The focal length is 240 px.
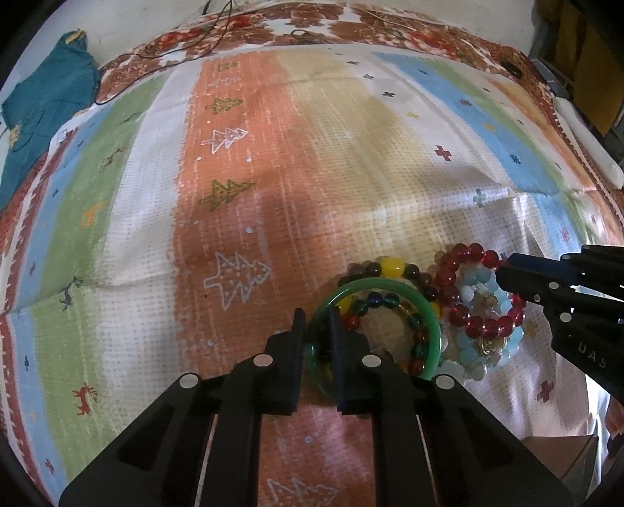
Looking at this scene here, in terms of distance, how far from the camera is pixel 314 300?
0.431 ft

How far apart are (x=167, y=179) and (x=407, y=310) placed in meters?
0.199

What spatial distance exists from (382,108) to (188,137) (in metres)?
0.198

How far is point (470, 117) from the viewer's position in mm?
231

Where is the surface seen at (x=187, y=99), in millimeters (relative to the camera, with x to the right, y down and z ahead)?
(-158, -194, 215)

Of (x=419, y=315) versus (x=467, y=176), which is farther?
(x=467, y=176)

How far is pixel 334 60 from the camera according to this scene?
279 mm

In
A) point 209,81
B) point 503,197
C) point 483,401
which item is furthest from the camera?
point 209,81

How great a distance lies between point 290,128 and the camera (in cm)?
19.0

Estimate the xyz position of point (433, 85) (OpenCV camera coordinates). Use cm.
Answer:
(18.1, -26.5, 26.7)

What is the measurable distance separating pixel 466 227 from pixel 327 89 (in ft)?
0.691

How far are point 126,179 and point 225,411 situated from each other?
8.51 inches

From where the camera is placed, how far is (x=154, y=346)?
109 mm

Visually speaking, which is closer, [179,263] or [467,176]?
[179,263]

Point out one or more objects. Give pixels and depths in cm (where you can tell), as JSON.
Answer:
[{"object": "teal garment", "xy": [42, 113]}, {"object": "green bangle", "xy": [374, 284]}, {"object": "striped cloth", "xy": [273, 176], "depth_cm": 16.4}, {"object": "multicoloured bead bracelet", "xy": [386, 302]}, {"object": "thin black cable", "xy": [153, 57]}, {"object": "yellow bead", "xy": [392, 266], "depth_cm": 13.6}]

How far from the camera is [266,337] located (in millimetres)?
121

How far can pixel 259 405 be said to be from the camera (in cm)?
6.0

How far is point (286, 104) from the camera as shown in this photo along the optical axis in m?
0.208
